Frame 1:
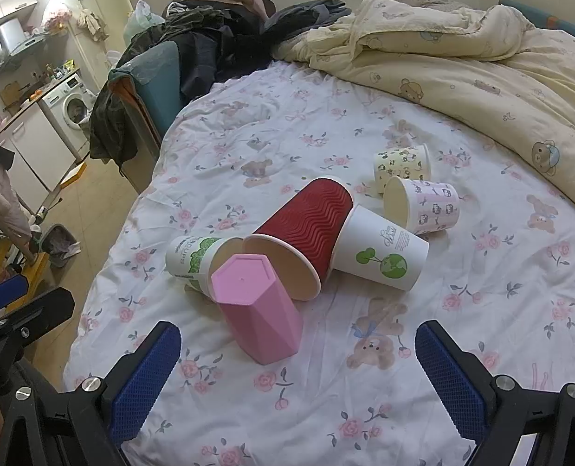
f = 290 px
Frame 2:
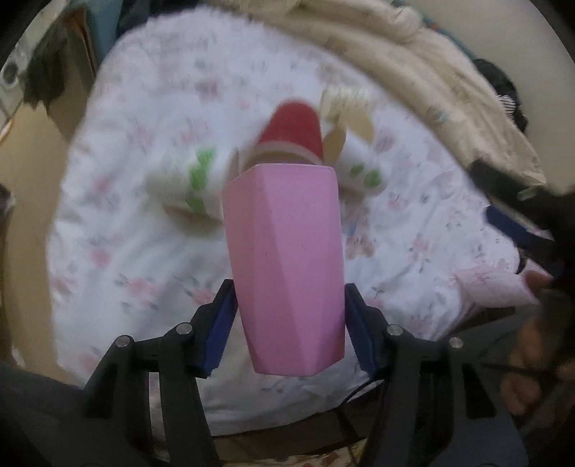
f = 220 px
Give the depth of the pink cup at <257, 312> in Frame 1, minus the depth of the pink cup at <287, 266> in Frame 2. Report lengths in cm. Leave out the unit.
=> 11.1
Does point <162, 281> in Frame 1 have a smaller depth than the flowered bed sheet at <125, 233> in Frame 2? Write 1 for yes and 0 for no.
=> 0
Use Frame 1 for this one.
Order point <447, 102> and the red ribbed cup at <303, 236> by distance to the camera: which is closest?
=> red ribbed cup at <303, 236>
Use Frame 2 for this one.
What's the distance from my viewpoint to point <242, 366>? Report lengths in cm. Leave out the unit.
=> 17.3
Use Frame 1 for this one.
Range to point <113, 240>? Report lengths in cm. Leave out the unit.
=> 121.6
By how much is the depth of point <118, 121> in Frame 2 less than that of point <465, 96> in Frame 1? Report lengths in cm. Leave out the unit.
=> 17.0
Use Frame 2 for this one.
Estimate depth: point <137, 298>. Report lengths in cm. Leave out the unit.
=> 16.7
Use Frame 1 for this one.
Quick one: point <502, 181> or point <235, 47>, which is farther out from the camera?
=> point <235, 47>
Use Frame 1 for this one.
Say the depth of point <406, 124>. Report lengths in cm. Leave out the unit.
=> 43.9
